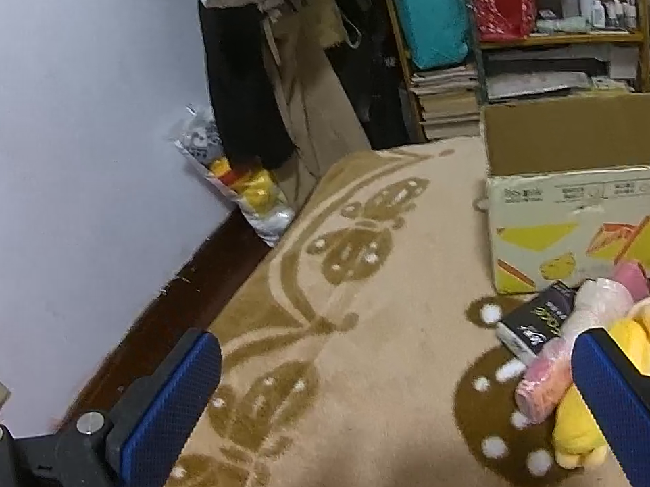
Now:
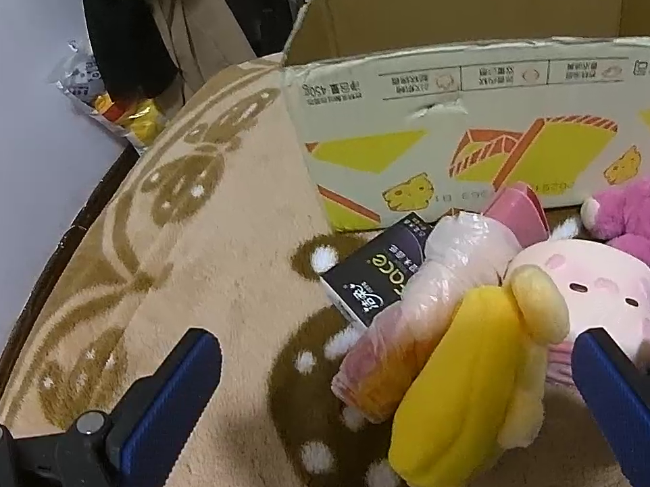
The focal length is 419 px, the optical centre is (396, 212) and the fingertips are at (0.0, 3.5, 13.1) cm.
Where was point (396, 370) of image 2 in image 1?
[560, 379]
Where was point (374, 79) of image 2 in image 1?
[552, 189]
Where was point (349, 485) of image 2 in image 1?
[516, 466]
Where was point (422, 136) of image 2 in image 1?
[575, 227]
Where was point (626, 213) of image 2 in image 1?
out of view
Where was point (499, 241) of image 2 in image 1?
[622, 297]
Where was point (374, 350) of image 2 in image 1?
[550, 364]
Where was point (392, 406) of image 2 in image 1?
[554, 405]
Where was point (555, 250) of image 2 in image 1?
out of view
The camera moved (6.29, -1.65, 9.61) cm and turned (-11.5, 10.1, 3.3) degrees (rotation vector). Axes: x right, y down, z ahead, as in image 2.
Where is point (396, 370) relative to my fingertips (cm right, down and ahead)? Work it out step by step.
Match in image 1: (560, 379)
Lens distortion: too large to triangulate
Depth ≈ 16.0 cm
Right of the camera ≈ 0.0 cm
Down from the camera ≈ 6.4 cm
Offset = (right, down, depth) − fingertips = (0.0, 6.4, 16.0) − (0.0, 3.5, 13.1) = (0.0, 2.9, 2.9) cm
Between the fingers? no
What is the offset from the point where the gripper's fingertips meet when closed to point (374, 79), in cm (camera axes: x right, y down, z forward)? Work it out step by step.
Match in image 1: (552, 189)
Lens distortion: too large to triangulate
Depth ≈ 17.3 cm
Right of the camera ≈ -1.0 cm
Down from the camera ≈ -5.7 cm
Offset = (right, down, depth) − fingertips = (-1.0, -5.7, 17.3) − (0.0, 3.5, 13.1) = (-1.0, -9.2, 4.2) cm
Between the fingers? no
